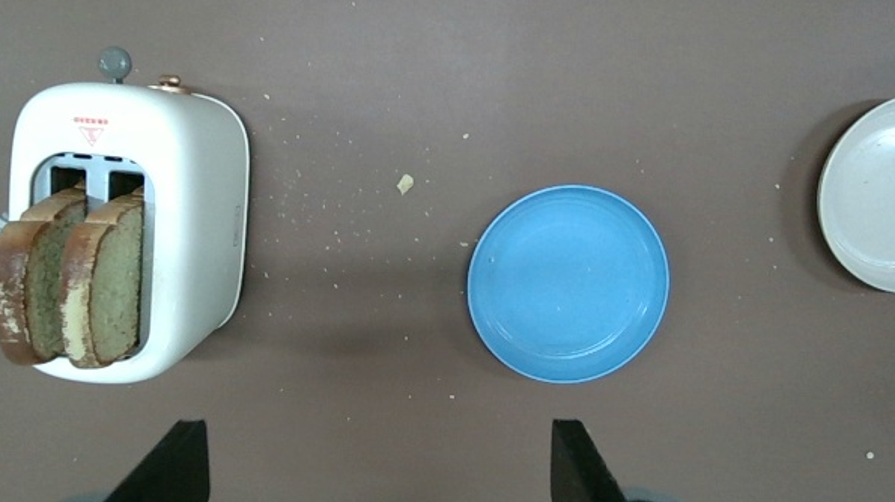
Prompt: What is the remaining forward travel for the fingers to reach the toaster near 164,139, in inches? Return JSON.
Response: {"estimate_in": 9.9}

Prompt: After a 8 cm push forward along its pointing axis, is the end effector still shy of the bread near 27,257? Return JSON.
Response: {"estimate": true}

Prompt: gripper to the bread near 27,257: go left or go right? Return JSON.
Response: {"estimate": "left"}

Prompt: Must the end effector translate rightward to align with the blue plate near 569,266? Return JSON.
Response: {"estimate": true}

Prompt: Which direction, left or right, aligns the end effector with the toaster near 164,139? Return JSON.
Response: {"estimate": "left"}

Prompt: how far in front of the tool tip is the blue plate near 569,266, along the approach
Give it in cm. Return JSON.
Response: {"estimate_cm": 41.8}

